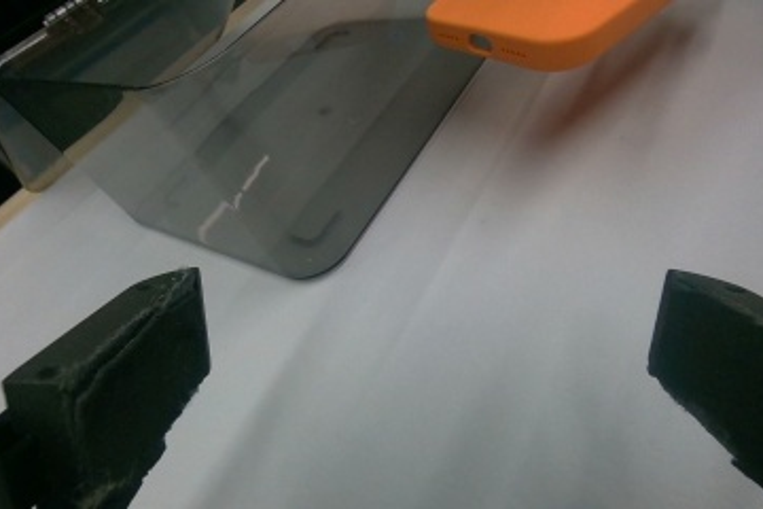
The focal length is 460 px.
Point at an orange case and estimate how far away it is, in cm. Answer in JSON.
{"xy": [539, 34], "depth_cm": 14.8}
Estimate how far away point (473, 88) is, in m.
0.26
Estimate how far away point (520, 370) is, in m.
0.15
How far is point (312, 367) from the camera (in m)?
0.17
